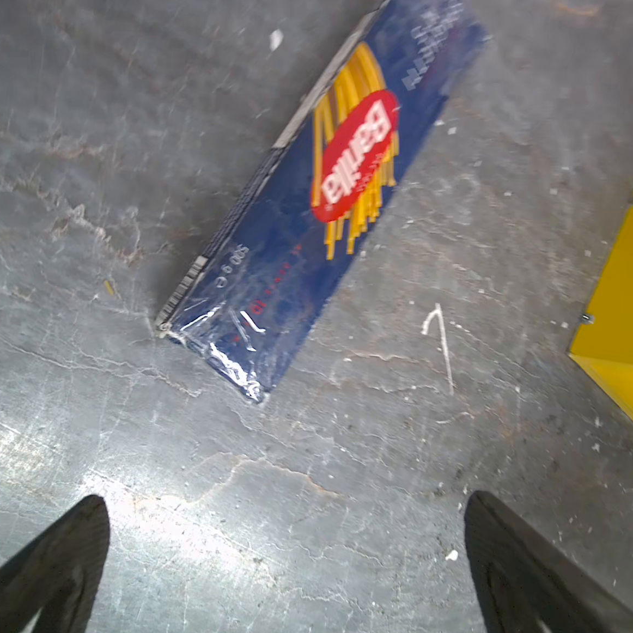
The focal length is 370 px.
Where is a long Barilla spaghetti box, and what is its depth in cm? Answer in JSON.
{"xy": [257, 286], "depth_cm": 18.6}
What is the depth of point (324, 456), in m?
0.250
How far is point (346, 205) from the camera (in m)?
0.204
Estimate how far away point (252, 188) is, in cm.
19.3
